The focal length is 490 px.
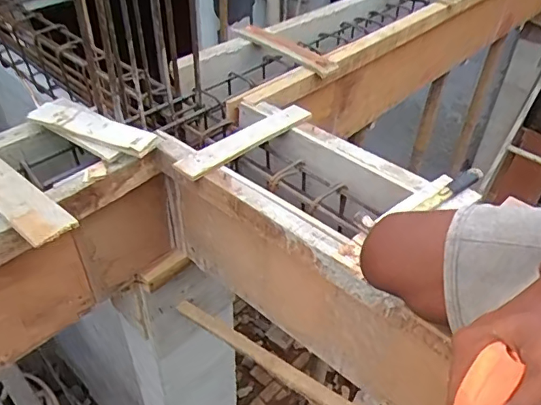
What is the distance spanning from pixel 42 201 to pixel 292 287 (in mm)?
474

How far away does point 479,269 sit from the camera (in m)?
0.552

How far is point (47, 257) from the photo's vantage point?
891 millimetres

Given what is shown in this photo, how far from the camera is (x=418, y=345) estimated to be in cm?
74.0

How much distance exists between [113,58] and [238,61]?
13.65 inches

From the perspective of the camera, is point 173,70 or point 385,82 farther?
point 385,82

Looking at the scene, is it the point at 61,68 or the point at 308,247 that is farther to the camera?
the point at 61,68

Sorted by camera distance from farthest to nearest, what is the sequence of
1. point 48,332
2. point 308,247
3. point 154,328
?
1. point 154,328
2. point 48,332
3. point 308,247

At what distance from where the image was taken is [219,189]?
0.887 m

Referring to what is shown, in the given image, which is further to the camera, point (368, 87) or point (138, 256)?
point (368, 87)

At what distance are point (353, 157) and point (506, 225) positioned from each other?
456 millimetres

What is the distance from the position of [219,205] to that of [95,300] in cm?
37.6

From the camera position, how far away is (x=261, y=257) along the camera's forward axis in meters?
0.962

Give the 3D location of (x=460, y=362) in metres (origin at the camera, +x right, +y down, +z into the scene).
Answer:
(0.134, 0.112, 0.347)

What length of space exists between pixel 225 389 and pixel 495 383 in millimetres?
1638

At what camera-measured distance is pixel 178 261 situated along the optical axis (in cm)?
117.9

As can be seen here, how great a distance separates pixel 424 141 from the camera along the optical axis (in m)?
2.384

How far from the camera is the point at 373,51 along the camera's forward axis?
140.7 cm

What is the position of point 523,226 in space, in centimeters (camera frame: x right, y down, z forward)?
(27.6, 2.7, 53.8)

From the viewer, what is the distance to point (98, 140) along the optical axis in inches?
35.90

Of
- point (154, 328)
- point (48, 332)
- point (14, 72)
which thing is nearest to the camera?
point (48, 332)

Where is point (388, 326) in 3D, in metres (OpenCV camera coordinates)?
(0.187, 0.196, 0.781)

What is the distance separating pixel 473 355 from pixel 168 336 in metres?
1.161
